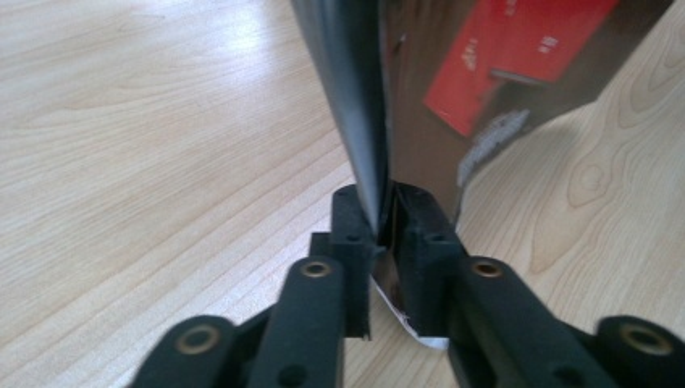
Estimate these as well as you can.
> If I drew a straight line from the surface at (428, 295) to the surface at (2, 206), how long would it be?
approx. 0.191 m
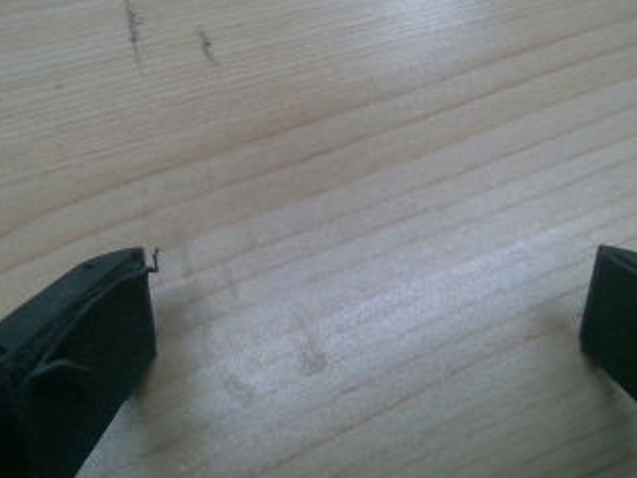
> If I drew a straight line from the surface at (43, 196) to the surface at (273, 293), how long would it be?
approx. 0.068 m
